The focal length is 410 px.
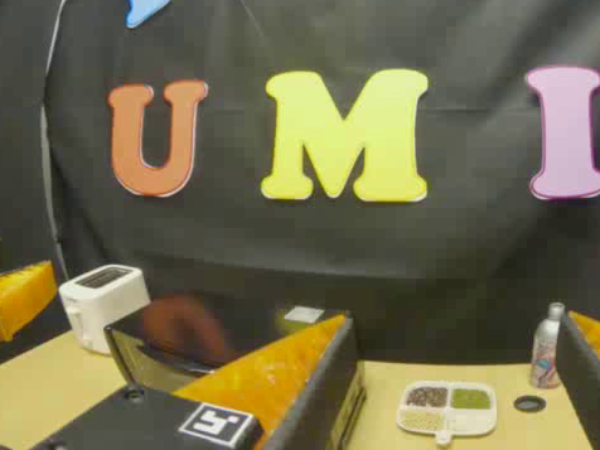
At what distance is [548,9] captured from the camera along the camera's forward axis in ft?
1.82

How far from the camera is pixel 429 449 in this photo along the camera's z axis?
50.1 cm

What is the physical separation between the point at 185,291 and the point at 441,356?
586 millimetres

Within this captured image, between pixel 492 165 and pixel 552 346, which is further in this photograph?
pixel 492 165

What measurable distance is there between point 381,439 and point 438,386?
0.545 ft

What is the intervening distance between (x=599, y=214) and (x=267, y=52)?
30.64 inches

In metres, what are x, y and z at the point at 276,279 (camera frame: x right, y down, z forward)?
(-0.054, 0.128, 0.845)

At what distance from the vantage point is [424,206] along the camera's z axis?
71.7 cm

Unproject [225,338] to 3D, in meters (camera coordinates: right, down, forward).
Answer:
(-0.188, 0.290, 0.882)

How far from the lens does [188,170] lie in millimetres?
854

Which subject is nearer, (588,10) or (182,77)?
(588,10)

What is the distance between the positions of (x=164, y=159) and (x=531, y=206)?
0.78m

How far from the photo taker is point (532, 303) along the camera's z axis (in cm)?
67.0

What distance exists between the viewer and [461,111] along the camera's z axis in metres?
0.66

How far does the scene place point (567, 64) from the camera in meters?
0.56

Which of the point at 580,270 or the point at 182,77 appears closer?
the point at 580,270

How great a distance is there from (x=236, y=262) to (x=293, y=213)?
177 millimetres

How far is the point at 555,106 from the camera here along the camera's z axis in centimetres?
57.8

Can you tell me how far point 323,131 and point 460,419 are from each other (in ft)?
2.10

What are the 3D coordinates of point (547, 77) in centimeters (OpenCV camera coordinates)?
(43.3, -30.2, 57.4)

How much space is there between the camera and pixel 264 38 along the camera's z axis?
796mm
